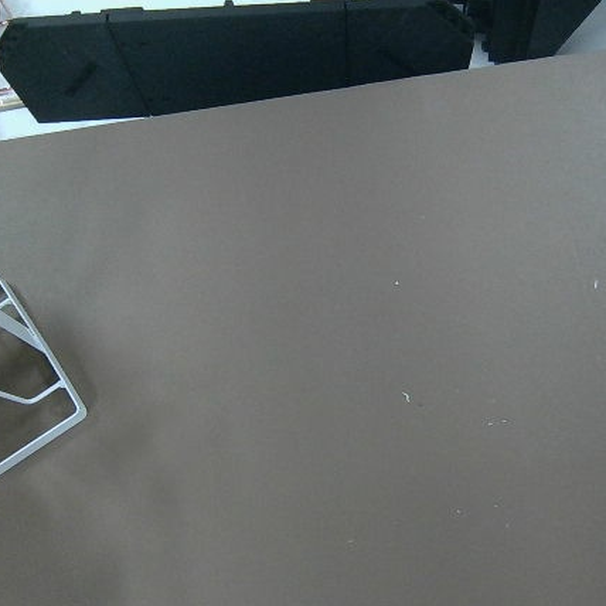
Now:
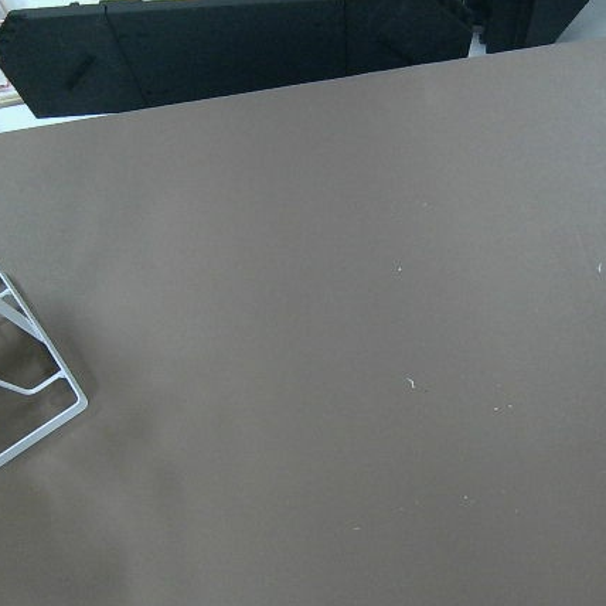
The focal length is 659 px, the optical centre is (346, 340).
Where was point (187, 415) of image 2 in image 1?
[184, 426]
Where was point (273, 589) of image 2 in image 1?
[267, 600]
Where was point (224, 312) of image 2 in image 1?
[222, 323]
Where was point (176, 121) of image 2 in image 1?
[176, 130]
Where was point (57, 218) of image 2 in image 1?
[57, 227]
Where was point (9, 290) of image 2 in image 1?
[9, 300]
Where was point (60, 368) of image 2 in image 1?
[59, 378]
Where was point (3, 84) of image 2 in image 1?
[6, 87]
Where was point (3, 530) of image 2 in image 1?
[2, 537]
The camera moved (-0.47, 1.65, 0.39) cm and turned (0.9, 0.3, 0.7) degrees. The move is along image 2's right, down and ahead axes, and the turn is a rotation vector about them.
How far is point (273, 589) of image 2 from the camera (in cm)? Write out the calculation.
Same point in image 1: (267, 600)
Lens distortion: small
Without the rotation = (267, 600) rotated by (-0.9, -0.3, -0.7) degrees = (266, 613)
Parallax in y = 613 − 589 = 24 px
Pixels from centre = 613 − 340 = 273 px
Depth = (focal length × move down − pixels from centre × move ahead) / parallax = (659 × 1.65 − 273 × 0.39) / 24 = (1087.35 − 106.47) / 24 = 980.88 / 24 = 40.9 cm
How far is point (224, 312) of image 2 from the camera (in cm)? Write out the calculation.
Same point in image 1: (222, 323)
Lens distortion: small
Without the rotation = (222, 323) rotated by (-0.9, -0.3, -0.7) degrees = (218, 335)
Parallax in y = 335 − 312 = 23 px
Pixels from centre = 335 − 340 = -5 px
Depth = (focal length × move down − pixels from centre × move ahead) / parallax = (659 × 1.65 − (-5) × 0.39) / 23 = (1087.35 − (-1.95)) / 23 = 1089.3 / 23 = 47.4 cm
